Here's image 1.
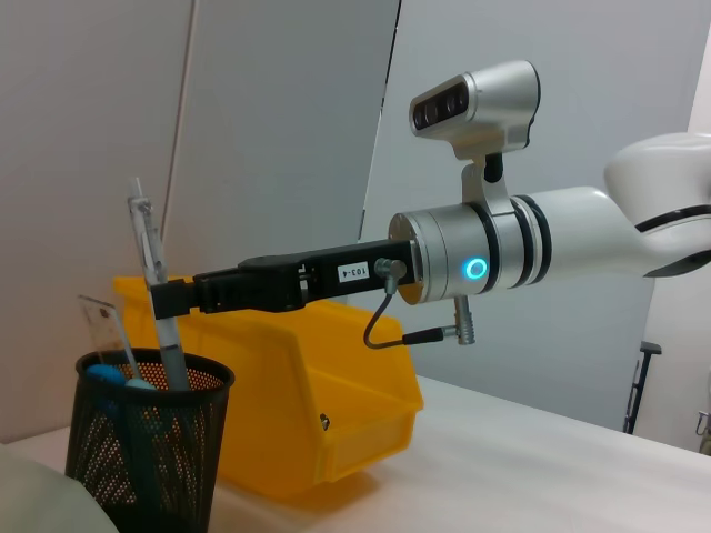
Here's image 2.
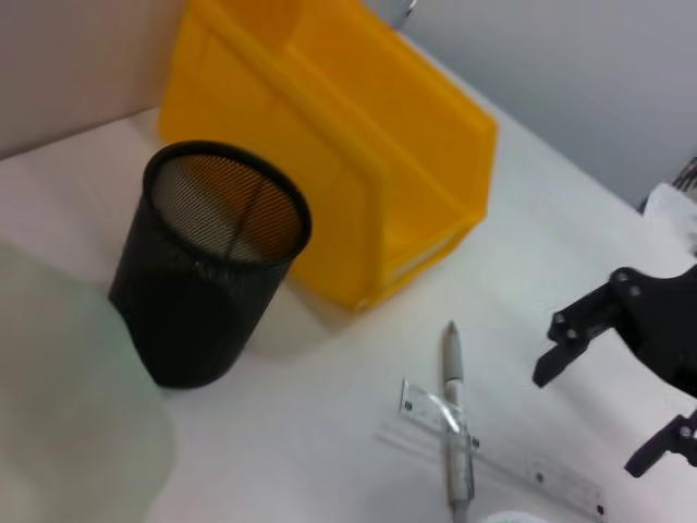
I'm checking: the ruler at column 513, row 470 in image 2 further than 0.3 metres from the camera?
Yep.
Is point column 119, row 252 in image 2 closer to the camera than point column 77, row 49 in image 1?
Yep.
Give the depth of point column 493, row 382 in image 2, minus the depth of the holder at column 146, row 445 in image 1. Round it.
0.12 metres.
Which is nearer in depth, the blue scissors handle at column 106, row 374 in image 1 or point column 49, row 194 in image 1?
The blue scissors handle at column 106, row 374 in image 1.
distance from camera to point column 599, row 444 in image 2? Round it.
About 0.47 metres.
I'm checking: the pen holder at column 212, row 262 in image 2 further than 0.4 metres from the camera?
Nope.
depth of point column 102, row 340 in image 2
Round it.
About 0.30 metres.
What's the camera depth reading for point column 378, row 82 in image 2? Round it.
About 0.49 metres.
